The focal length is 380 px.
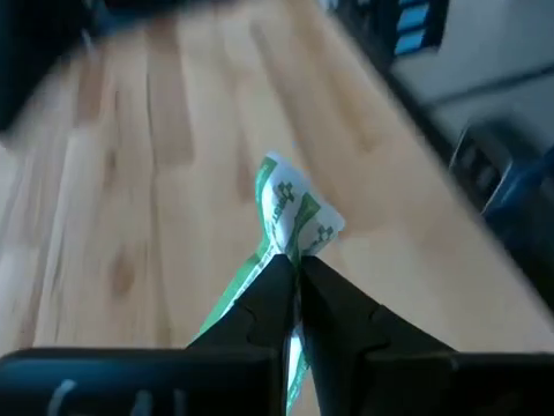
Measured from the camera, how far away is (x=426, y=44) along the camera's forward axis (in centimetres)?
63.8

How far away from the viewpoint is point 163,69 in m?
0.43

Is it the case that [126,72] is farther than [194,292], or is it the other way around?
[126,72]

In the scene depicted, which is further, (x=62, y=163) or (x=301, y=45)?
(x=301, y=45)

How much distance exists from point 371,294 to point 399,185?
0.09 m

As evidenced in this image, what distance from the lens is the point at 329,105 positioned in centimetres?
34.2

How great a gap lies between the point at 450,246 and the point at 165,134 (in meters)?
0.27

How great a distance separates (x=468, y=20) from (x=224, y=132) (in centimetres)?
197.0

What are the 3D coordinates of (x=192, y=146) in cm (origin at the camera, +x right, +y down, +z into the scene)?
(-7.8, -5.7, 34.2)

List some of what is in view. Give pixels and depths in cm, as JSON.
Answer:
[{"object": "green-and-white packet", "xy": [289, 220], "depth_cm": 10.1}]

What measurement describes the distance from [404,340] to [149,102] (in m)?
0.40

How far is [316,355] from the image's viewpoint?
8.6 cm

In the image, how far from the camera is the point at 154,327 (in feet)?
0.79

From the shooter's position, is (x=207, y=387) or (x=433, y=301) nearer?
(x=207, y=387)

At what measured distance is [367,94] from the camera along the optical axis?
13.46 inches

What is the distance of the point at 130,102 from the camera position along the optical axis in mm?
404

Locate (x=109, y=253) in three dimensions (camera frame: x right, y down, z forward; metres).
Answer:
(-0.130, 0.035, 0.284)

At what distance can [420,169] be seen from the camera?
0.919 ft
